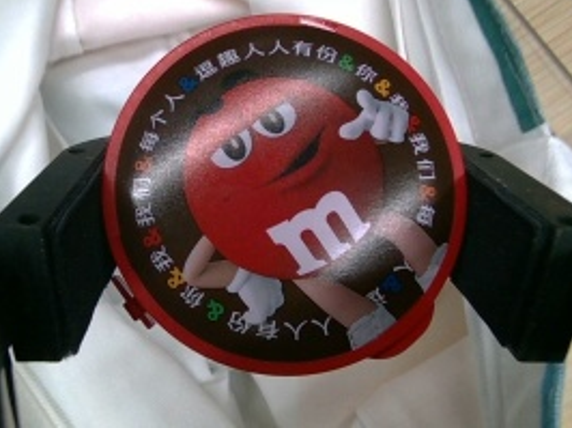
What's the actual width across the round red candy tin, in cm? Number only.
6.5
